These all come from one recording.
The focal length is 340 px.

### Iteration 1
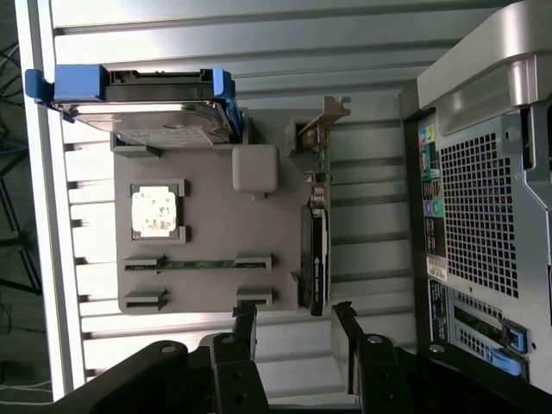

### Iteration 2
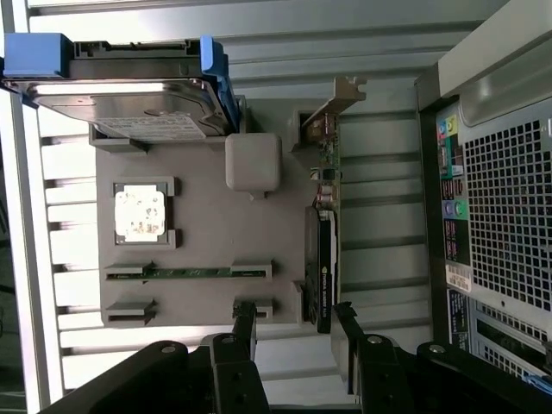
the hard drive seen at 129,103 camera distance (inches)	7.3
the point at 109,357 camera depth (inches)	12.7

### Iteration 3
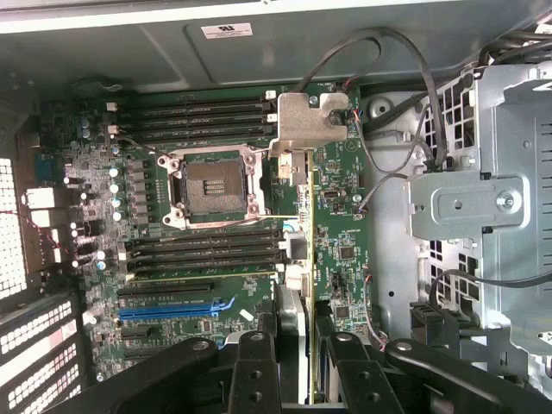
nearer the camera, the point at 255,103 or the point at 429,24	point at 429,24
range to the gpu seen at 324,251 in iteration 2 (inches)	9.4
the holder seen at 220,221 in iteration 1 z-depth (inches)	13.8

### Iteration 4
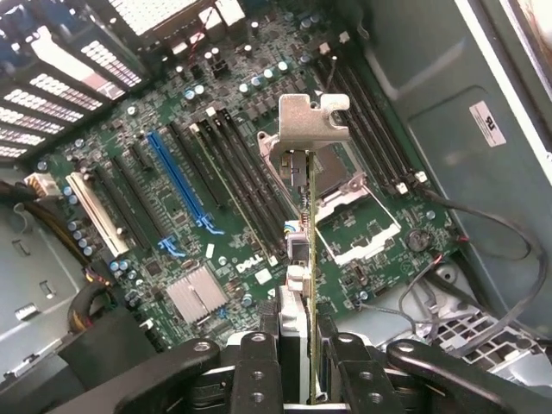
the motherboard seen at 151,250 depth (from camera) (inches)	12.8

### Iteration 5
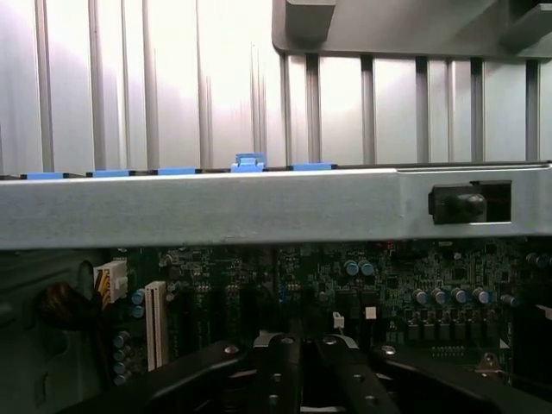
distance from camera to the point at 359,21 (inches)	9.5
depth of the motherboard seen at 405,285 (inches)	9.0
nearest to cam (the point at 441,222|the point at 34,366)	point at 441,222
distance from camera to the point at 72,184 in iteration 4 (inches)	12.0
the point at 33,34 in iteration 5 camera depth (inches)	9.6
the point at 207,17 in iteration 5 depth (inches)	9.7
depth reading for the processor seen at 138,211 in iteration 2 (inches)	11.7
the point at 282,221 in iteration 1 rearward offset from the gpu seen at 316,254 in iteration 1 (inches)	3.0
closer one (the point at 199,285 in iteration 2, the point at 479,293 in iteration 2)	point at 479,293 in iteration 2
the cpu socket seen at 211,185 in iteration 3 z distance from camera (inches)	12.6
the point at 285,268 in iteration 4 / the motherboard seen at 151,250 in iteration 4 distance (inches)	5.1
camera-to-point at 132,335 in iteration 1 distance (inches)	14.2
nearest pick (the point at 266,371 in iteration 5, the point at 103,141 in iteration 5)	point at 266,371 in iteration 5
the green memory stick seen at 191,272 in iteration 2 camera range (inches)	11.8
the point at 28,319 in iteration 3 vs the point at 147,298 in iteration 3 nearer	point at 28,319 in iteration 3
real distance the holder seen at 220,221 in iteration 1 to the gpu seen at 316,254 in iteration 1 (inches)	4.7
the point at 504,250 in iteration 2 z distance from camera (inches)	9.0
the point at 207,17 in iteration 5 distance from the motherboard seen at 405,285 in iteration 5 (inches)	9.3
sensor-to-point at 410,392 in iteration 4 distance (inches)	3.7
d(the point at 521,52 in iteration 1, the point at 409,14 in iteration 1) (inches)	7.9
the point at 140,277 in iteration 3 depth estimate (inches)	12.2
